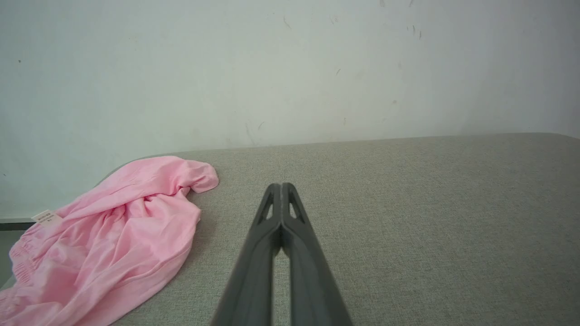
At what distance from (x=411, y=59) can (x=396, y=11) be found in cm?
11.6

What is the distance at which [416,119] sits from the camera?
610 mm

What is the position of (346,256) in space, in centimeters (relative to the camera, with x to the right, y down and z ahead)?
(6.3, 10.7, 24.1)

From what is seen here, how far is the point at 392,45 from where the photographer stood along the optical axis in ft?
1.655

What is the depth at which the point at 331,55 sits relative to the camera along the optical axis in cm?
51.4

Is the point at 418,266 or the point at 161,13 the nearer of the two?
the point at 418,266

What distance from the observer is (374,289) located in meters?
0.214

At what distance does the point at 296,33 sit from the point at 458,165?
16.21 inches

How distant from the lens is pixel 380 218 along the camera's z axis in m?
0.280

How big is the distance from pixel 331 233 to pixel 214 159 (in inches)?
11.13

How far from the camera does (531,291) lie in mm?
201

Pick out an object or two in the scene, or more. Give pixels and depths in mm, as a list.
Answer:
- garment [113,245]: 252 mm
- label [46,217]: 290 mm

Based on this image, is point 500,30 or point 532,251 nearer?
point 532,251

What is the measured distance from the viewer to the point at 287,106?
58.2 cm

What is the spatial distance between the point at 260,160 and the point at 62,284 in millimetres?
302

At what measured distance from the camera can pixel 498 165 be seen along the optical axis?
1.198ft

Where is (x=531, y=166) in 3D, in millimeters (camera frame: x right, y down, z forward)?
(417, 14, 360)

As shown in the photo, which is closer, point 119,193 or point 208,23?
point 119,193
